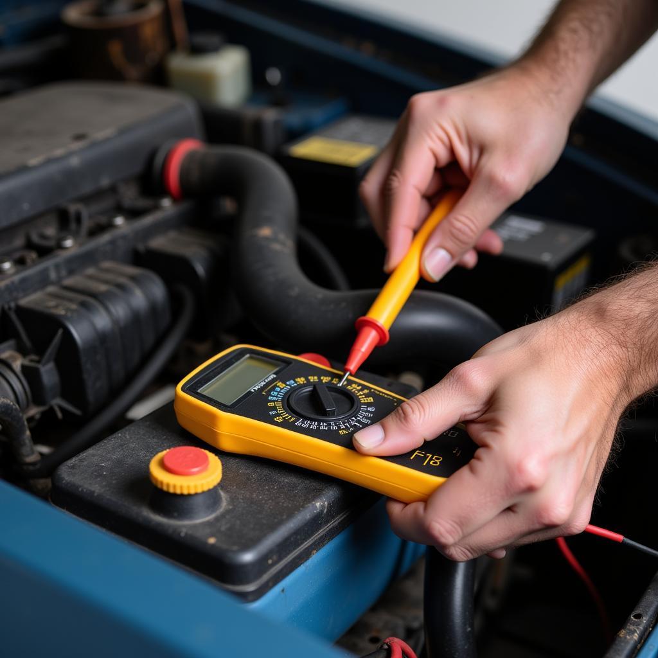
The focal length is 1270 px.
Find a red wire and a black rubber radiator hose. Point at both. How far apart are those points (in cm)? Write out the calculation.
Red wire: pixel (588, 585), depth ≈ 80.5 cm
Black rubber radiator hose: pixel (295, 291), depth ≈ 79.7 cm
Offset across the image ≈ 26.2 cm
Depth offset = 80.5 - 79.7 = 0.8 cm
Total distance = √(offset across the image² + depth offset²) = √(26.2² + 0.8²) = 26.2 cm
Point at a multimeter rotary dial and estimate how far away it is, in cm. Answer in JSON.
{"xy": [322, 402], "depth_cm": 68.2}
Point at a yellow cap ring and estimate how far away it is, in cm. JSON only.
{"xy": [185, 480], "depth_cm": 63.0}
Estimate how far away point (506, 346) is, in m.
0.681
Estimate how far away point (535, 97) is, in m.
0.866
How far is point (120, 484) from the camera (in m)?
0.660
